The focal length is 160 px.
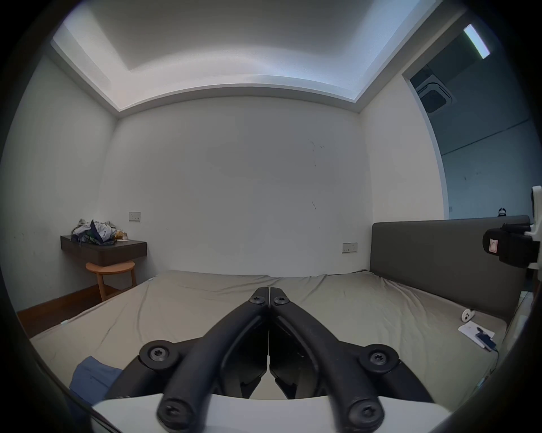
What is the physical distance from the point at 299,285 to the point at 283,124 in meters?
1.50

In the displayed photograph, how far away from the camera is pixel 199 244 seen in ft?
4.35

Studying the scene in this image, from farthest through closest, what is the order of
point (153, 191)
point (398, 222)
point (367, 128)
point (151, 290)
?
point (367, 128) → point (153, 191) → point (398, 222) → point (151, 290)

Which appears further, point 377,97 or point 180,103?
point 180,103

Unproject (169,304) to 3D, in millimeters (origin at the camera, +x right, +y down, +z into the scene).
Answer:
(-567, 485, 691)

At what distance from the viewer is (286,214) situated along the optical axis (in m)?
1.41

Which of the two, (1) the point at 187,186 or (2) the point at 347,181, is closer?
(1) the point at 187,186

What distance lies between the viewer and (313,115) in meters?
1.49

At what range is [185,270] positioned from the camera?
51.25 inches

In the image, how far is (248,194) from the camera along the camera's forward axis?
1.39 m

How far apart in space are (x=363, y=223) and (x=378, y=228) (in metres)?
0.17

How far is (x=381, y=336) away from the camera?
44.9 cm

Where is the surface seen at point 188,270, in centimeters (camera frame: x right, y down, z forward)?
(-76.5, 49.2, 130.4)

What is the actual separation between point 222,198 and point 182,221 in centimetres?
43.0

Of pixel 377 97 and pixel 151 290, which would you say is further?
pixel 377 97

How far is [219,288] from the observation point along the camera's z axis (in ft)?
3.35

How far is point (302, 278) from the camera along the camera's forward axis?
1.31 m

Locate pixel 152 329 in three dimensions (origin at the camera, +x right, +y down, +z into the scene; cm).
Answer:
(-50.2, 47.5, 44.2)

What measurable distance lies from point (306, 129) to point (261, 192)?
832 mm

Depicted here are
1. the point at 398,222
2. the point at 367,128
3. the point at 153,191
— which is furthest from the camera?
the point at 367,128

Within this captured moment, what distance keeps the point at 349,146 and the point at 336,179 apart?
445mm

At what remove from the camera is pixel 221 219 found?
1.36 m

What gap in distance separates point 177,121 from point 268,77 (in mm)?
1138
